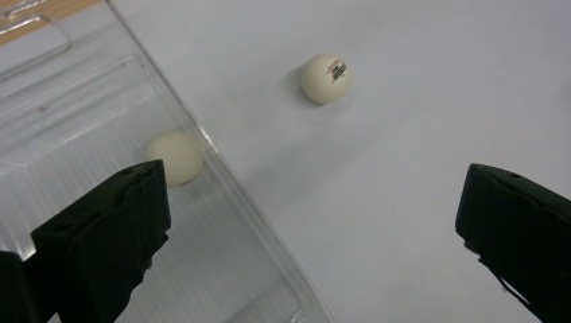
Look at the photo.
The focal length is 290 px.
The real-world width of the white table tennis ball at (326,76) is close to 0.04 metres.
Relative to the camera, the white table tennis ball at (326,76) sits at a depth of 0.22 metres.
